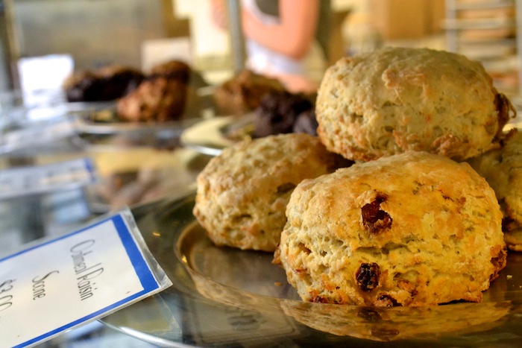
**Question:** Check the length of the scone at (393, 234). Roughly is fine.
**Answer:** 3 inches

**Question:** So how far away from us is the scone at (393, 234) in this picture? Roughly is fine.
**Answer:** 14 inches

